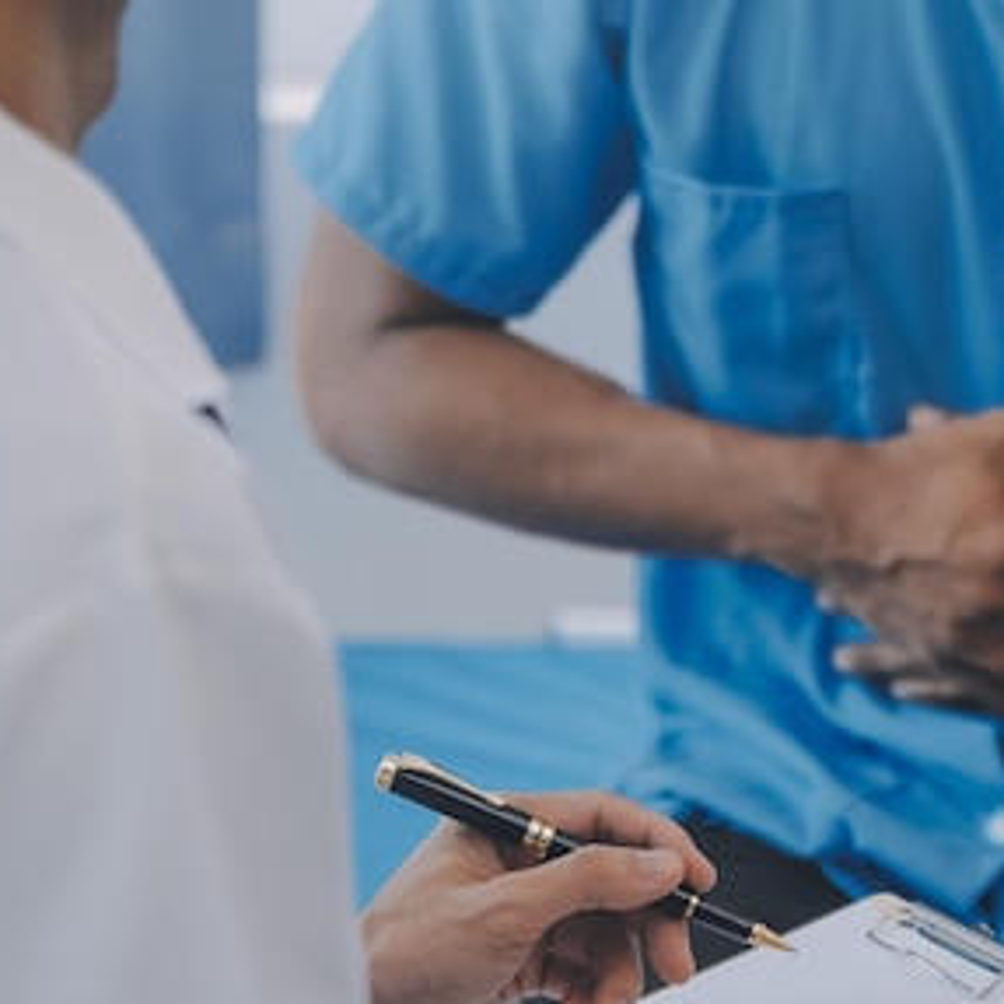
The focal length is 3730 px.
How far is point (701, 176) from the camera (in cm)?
132.6
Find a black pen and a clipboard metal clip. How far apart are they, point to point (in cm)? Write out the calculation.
Black pen: pixel (540, 837), depth ≈ 113.2 cm
Clipboard metal clip: pixel (953, 953), depth ≈ 118.8 cm
Difference in the image plane ≈ 13.5 cm
Depth difference = 118.8 − 113.2 = 5.6 cm
Straight-line distance = √(difference in the image plane² + depth difference²) = √(13.5² + 5.6²) = 14.6 cm
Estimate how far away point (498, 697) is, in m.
1.676
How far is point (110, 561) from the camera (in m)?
0.791
